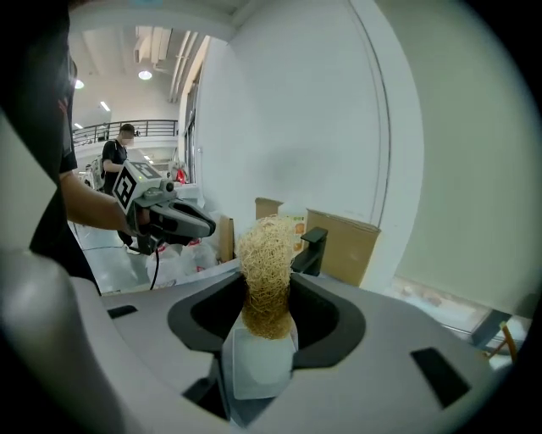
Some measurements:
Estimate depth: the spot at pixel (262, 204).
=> About 28.0 inches
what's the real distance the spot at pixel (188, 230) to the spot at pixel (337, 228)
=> About 16.2 inches
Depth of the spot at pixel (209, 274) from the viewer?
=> About 15.9 inches
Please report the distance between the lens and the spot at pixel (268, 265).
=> About 4.0 inches
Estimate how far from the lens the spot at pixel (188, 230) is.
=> About 6.5 inches
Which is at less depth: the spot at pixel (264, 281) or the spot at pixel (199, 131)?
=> The spot at pixel (264, 281)
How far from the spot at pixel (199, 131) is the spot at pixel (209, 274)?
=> About 83.5 inches
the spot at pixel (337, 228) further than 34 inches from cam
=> No
